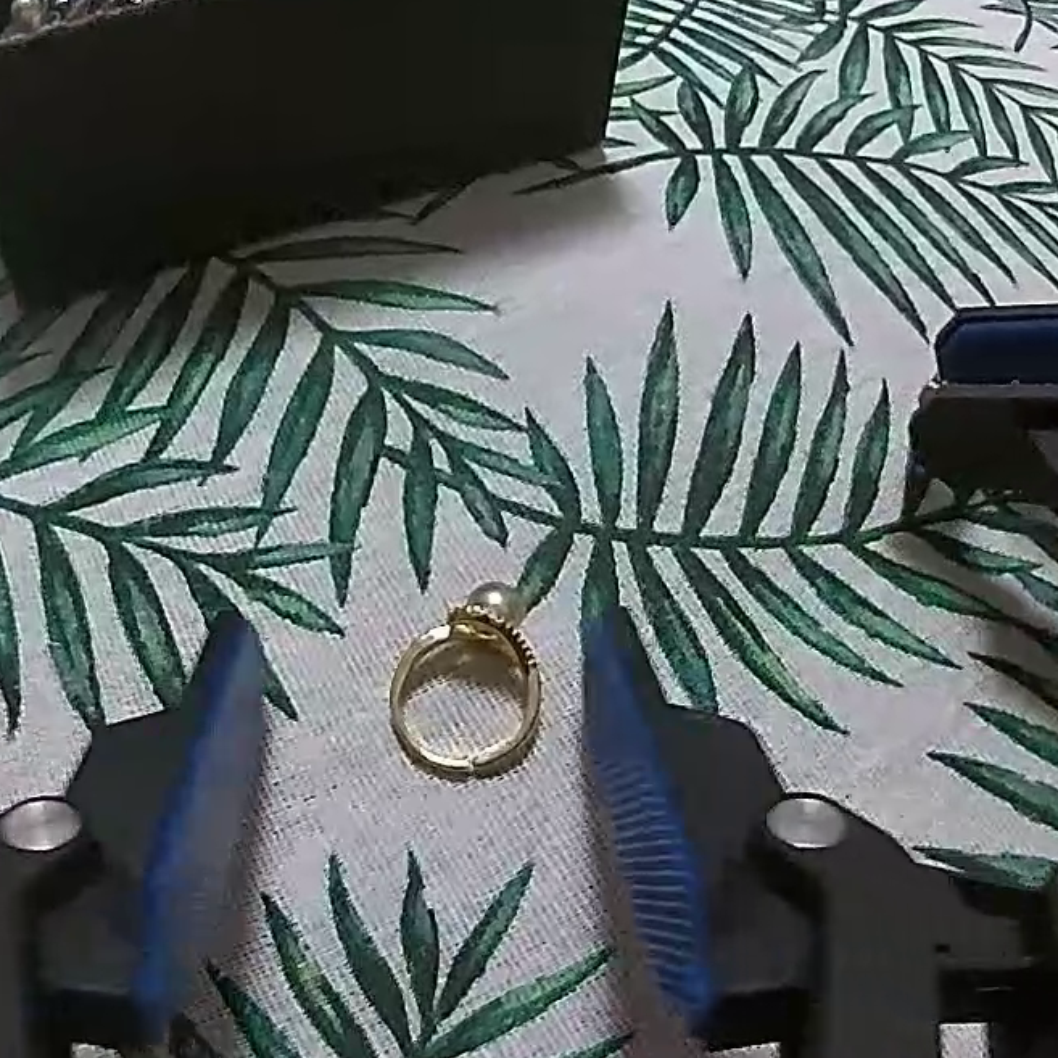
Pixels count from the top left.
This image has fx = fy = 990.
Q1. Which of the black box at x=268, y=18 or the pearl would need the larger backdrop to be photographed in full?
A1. The black box.

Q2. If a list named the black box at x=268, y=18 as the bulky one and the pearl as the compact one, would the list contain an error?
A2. No.

